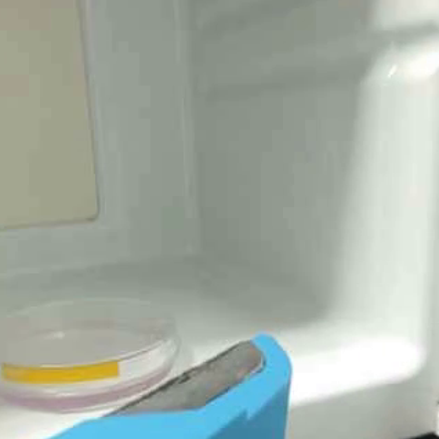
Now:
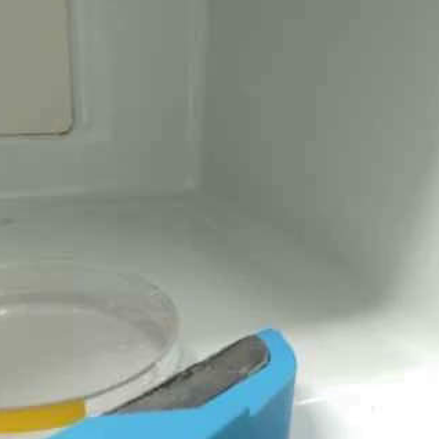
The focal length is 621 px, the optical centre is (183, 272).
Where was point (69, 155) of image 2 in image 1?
[99, 234]
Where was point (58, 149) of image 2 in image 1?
[90, 231]
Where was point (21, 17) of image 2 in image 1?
[59, 137]
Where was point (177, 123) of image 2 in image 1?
[179, 203]
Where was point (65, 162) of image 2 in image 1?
[96, 240]
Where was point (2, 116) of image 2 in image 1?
[47, 209]
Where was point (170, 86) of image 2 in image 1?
[172, 176]
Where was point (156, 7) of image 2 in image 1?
[157, 121]
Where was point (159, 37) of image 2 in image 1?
[160, 142]
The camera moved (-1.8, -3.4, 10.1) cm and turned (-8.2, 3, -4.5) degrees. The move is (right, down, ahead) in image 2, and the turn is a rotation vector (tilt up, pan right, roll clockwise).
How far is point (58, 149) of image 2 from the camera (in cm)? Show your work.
Match in image 1: (90, 231)
Lens distortion: small
Without the rotation = (90, 231) rotated by (8.2, -3, 4.5) degrees = (61, 131)
Parallax in y = 131 - 149 = -18 px
Pixels from centre = 131 - 272 = -141 px
Depth = (focal length × move down - pixels from centre × move ahead) / parallax = (621 × (-3.4) - (-141) × 10.1) / (-18) = (-2111.4 - (-1424.1)) / (-18) = -687.3 / (-18) = 38.2 cm
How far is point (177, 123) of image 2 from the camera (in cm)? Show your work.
Match in image 1: (179, 203)
Lens distortion: small
Without the rotation = (179, 203) rotated by (8.2, -3, 4.5) degrees = (155, 109)
Parallax in x = 155 - 177 = -22 px
Pixels from centre = 155 - 183 = -28 px
Depth = (focal length × move right - pixels from centre × move ahead) / parallax = (621 × (-1.8) - (-28) × 10.1) / (-22) = (-1117.8 - (-282.8)) / (-22) = -835 / (-22) = 38.0 cm
